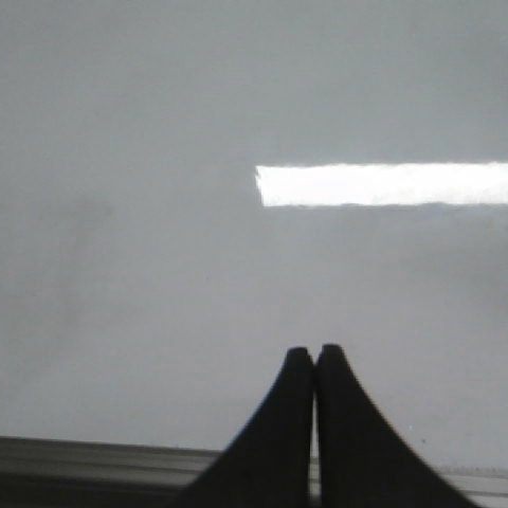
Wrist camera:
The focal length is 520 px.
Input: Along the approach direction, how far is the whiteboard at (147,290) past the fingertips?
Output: 18.2 cm
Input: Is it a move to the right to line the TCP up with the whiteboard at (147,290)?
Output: No
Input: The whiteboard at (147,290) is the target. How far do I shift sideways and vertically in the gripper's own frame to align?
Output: Left 9.9 cm / down 6.4 cm
